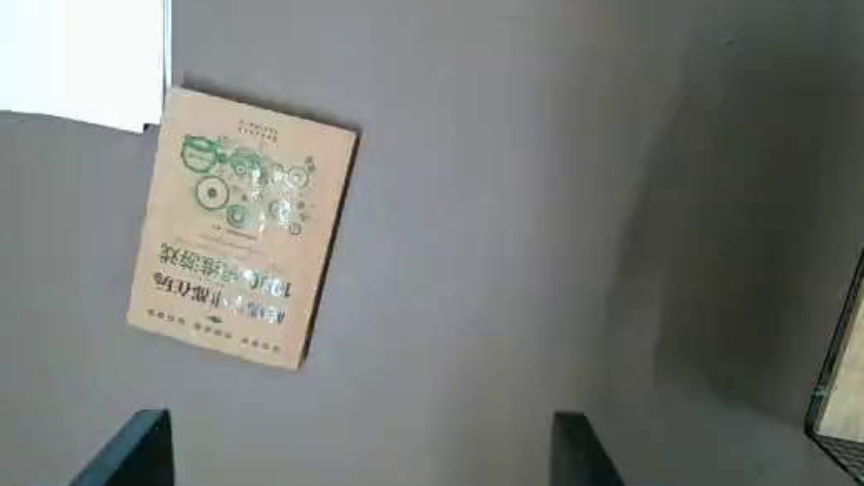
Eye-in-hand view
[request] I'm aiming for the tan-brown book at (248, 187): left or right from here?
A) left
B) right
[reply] A)
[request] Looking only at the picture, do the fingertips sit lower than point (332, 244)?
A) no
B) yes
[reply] B)
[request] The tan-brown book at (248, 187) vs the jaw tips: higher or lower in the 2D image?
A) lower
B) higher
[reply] B)
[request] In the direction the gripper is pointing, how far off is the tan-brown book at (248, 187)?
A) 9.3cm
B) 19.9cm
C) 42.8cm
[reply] C)
